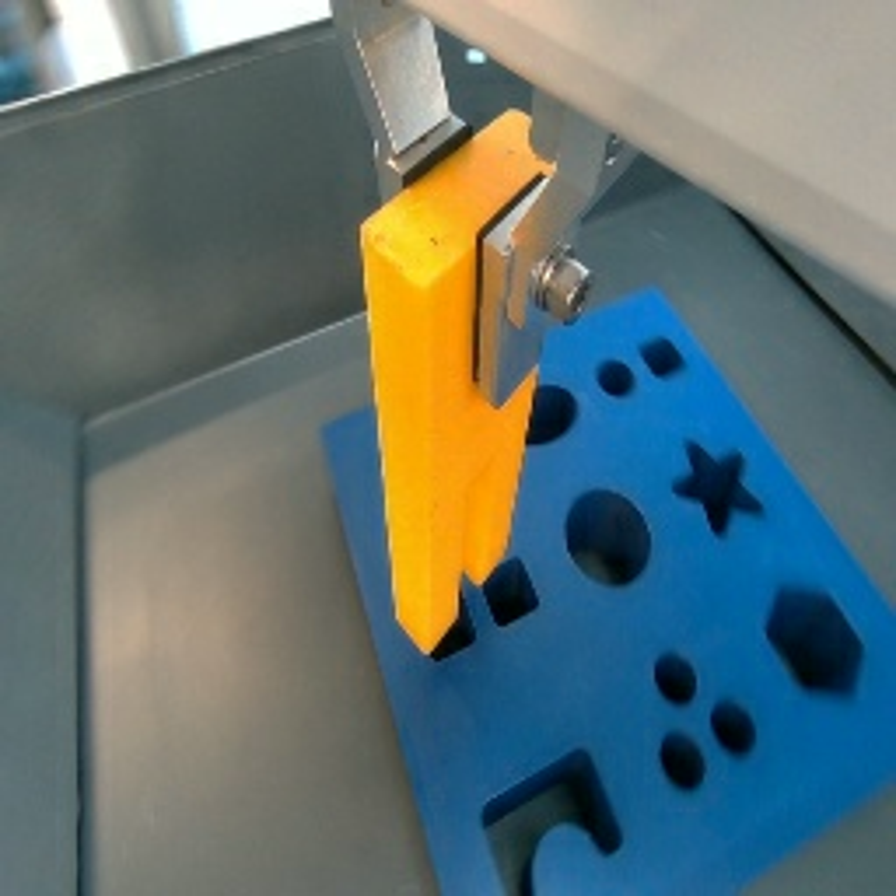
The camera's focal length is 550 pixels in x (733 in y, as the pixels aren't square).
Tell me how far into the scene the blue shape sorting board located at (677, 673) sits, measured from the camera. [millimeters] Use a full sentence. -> The estimated depth of the blue shape sorting board located at (677, 673) from the camera is 251 mm.
